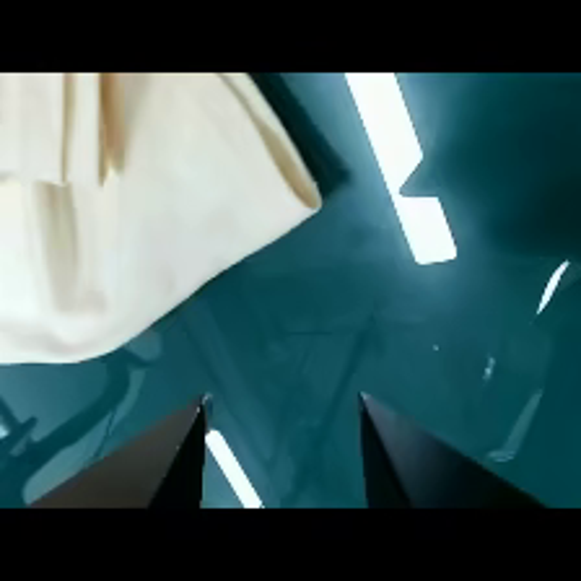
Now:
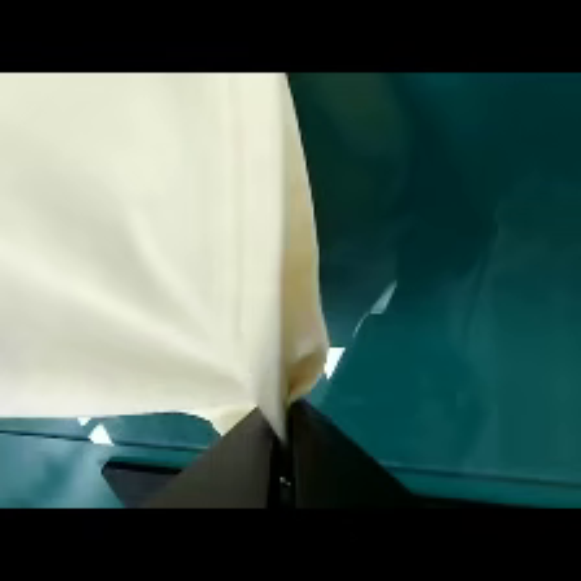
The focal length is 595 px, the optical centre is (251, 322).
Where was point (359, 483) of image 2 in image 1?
on the gripper
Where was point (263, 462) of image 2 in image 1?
on the gripper
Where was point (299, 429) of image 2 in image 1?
on the gripper
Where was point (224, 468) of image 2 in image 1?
on the gripper
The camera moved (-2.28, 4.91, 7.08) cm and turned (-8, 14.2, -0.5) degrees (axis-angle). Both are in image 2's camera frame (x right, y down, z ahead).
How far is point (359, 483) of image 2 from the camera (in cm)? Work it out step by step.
In image 1: it moves with the camera, so can't triangulate
Depth by eye ≈ 11.0 cm
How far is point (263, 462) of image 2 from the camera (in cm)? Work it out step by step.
In image 1: it moves with the camera, so can't triangulate
Depth by eye ≈ 12.1 cm
